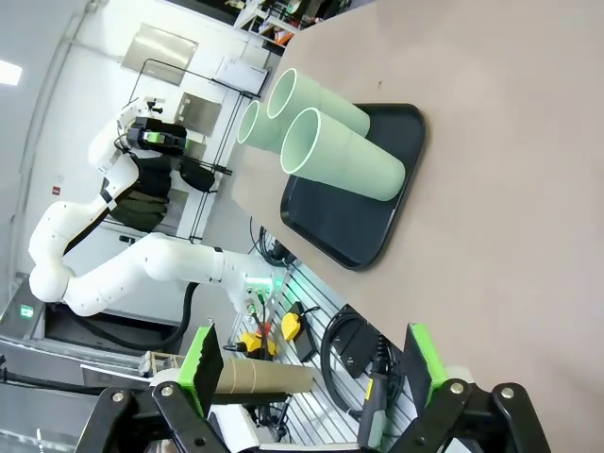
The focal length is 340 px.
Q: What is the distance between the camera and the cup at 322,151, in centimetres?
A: The cup at 322,151 sits about 37.9 centimetres away.
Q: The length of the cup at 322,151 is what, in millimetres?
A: Estimated 170 millimetres.
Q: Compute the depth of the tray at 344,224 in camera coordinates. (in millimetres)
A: Around 554 millimetres.
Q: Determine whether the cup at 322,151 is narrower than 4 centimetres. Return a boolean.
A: false
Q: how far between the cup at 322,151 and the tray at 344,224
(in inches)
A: Around 7.7 inches, point to point.
